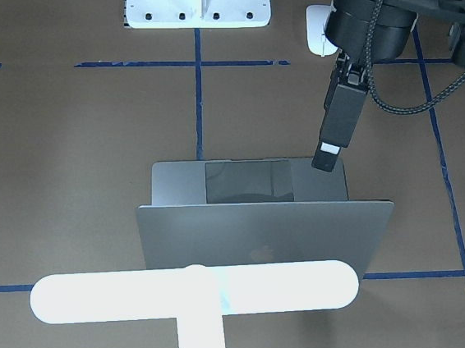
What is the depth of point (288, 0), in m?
1.067
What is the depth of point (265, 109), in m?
0.965
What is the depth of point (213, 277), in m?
0.477
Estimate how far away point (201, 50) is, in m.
1.008
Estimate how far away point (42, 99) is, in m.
0.956
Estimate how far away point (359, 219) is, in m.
0.684
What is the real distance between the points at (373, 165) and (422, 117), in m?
0.136
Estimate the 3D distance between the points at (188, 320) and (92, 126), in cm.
56.8
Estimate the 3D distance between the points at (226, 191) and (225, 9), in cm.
36.7
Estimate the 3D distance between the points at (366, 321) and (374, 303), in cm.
3.1
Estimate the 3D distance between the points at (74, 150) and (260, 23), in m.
0.406
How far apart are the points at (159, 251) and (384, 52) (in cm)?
37.2
